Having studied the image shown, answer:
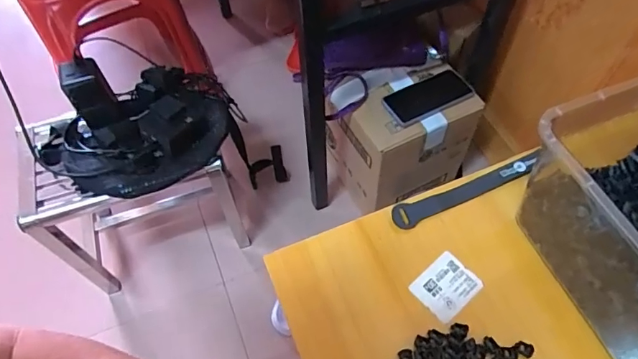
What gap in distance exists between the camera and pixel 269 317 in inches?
36.17

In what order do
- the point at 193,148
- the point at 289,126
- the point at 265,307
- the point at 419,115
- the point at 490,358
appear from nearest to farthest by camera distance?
1. the point at 490,358
2. the point at 193,148
3. the point at 419,115
4. the point at 265,307
5. the point at 289,126

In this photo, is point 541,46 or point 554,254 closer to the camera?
point 554,254

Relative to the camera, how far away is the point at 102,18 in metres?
1.345

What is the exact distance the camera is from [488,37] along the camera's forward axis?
866 mm

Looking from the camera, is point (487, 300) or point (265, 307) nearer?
point (487, 300)

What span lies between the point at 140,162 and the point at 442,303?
1.769ft

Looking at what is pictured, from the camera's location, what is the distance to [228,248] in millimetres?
1018

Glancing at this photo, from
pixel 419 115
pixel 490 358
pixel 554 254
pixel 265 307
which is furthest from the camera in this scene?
pixel 265 307

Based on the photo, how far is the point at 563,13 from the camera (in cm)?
80.5

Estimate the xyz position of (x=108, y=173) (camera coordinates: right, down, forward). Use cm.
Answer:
(-33.1, -0.9, 73.0)

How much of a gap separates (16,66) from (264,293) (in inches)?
38.40

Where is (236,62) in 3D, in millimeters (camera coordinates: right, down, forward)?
(-255, -362, 1417)

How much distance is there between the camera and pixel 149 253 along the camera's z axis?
102.6cm

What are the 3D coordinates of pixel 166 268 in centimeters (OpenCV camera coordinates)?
(-33.4, 19.6, 100.3)

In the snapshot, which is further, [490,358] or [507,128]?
[507,128]

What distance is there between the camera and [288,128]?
1222mm

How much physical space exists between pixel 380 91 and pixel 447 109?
0.434 feet

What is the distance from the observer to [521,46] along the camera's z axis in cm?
88.8

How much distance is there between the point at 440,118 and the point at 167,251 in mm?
657

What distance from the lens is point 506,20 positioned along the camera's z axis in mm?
818

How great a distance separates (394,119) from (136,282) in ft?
2.116

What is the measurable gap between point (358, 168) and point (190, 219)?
1.327 feet
